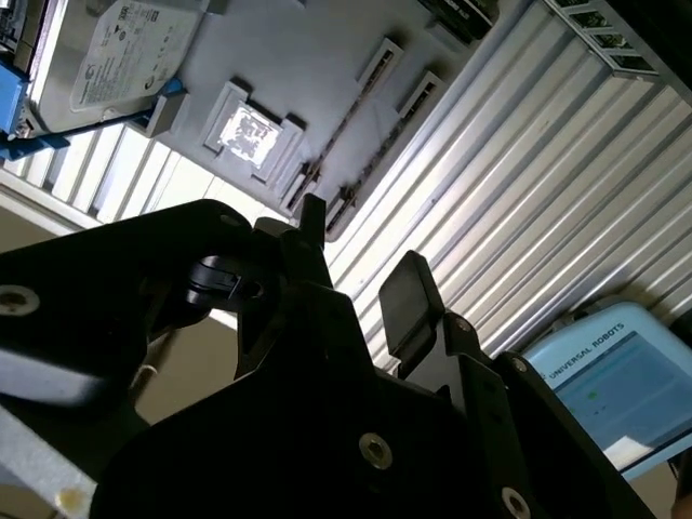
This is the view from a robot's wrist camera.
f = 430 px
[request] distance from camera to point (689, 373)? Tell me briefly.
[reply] Relative to the camera, point (689, 373) sits at a depth of 0.392 m.
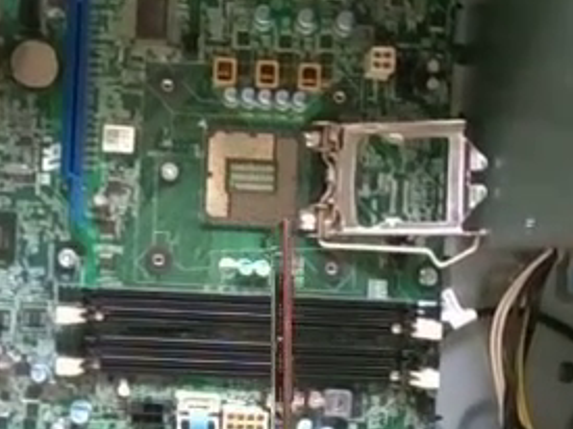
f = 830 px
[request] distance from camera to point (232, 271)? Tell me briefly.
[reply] Relative to the camera, point (232, 271) sits at a depth of 0.358 m.
